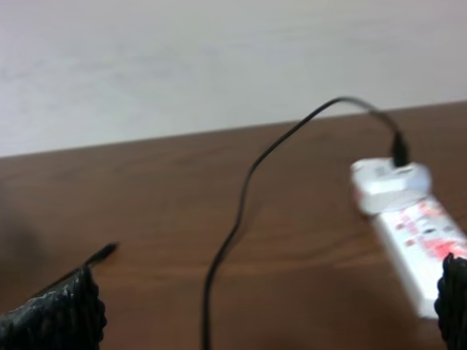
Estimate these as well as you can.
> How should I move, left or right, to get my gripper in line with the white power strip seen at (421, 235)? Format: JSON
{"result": "right"}
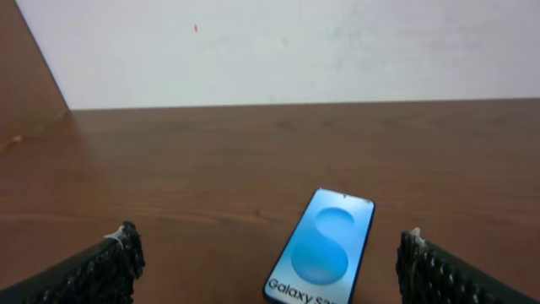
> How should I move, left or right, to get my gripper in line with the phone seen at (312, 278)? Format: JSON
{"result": "right"}
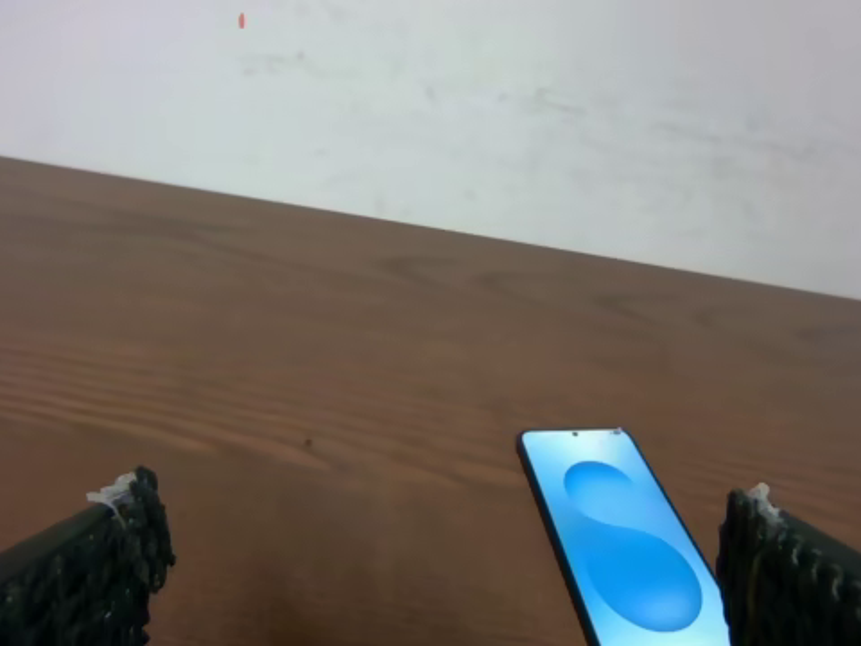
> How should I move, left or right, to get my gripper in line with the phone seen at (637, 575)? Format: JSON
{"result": "right"}
